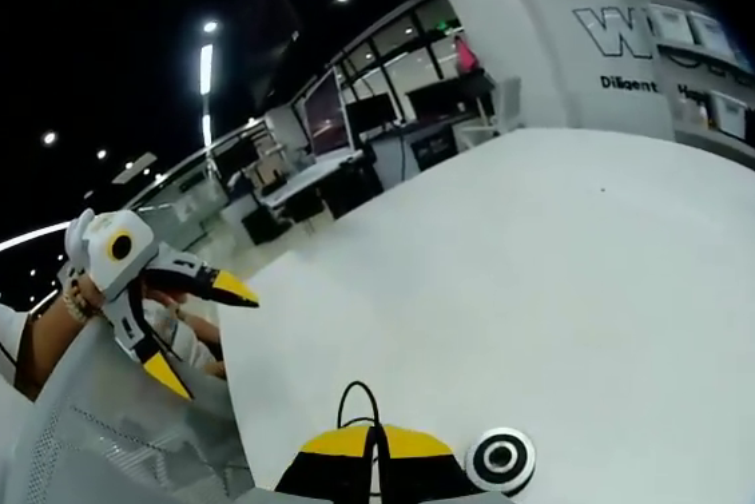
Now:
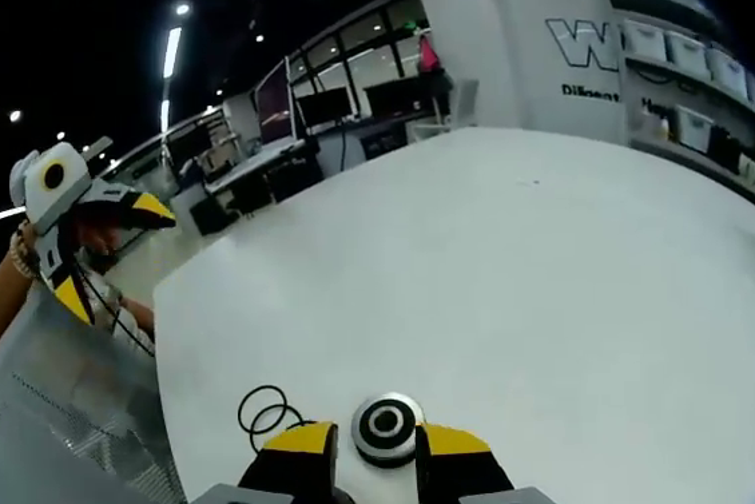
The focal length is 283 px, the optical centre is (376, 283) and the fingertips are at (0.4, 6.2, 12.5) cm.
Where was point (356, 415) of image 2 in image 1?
[470, 448]
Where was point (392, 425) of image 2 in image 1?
[506, 460]
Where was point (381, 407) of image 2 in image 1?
[494, 442]
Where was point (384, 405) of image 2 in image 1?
[497, 441]
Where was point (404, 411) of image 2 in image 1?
[516, 445]
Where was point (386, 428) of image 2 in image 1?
[501, 463]
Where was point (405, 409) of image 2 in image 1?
[517, 443]
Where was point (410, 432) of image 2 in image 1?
[524, 465]
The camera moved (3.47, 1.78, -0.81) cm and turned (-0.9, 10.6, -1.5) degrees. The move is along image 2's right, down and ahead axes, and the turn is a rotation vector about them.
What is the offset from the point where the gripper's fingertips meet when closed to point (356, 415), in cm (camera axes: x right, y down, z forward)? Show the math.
In image 1: (470, 448)
Lens distortion: too large to triangulate
Estimated depth ≈ 15.2 cm
Right of the camera ≈ -1.2 cm
Down from the camera ≈ 7.7 cm
From the fingertips = (right, down, depth) − fingertips = (-1.2, 7.7, 15.2) − (0.4, 6.2, 12.5) = (-1.6, 1.5, 2.7) cm
Between the fingers? no
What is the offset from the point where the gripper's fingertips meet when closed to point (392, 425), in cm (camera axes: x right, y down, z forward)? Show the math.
In image 1: (506, 460)
Lens distortion: too large to triangulate
Estimated depth ≈ 14.0 cm
Right of the camera ≈ 0.8 cm
Down from the camera ≈ 7.7 cm
From the fingertips = (right, down, depth) − fingertips = (0.8, 7.7, 14.0) − (0.4, 6.2, 12.5) = (0.4, 1.5, 1.5) cm
Between the fingers? maybe
